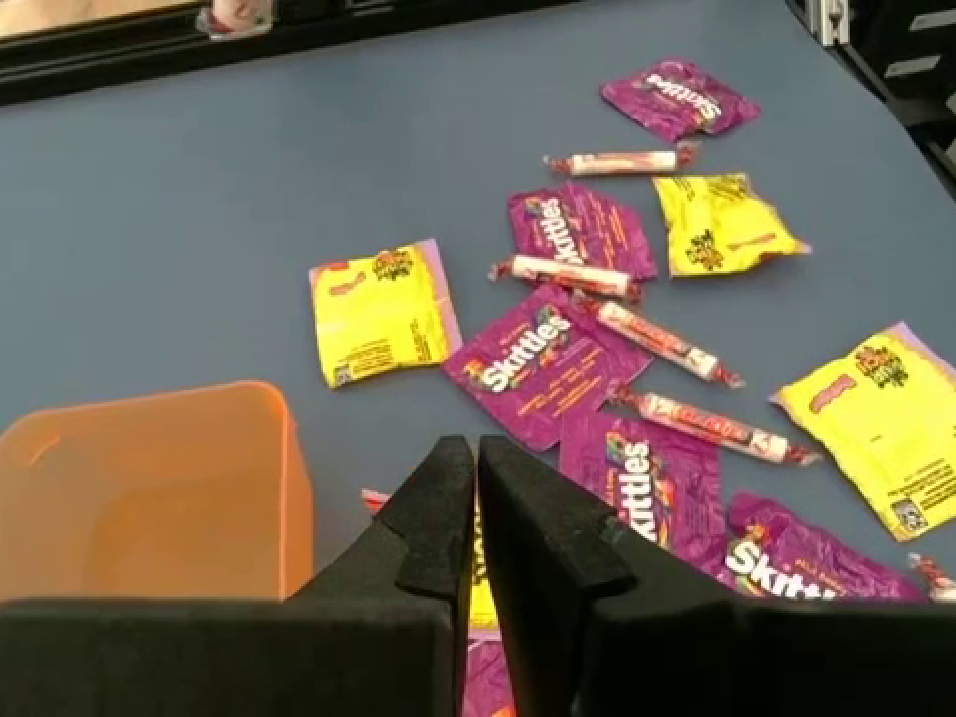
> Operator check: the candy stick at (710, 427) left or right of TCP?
Pretty sure it's right.
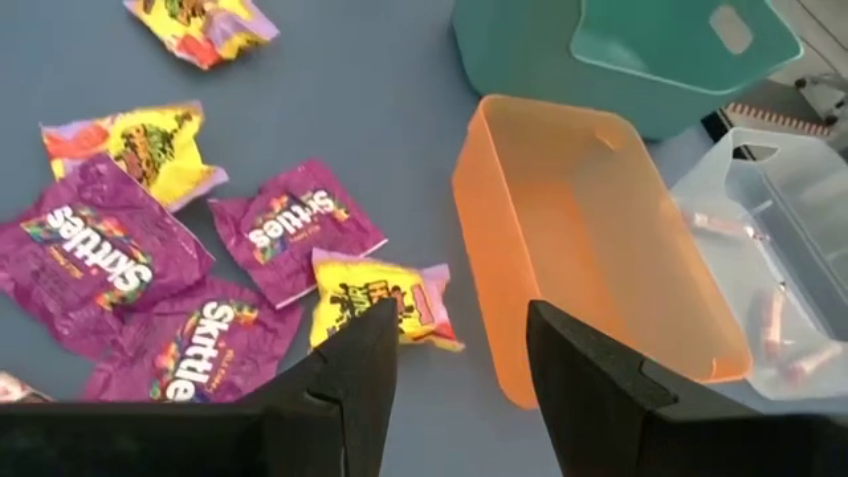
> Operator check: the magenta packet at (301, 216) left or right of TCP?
Pretty sure it's left.
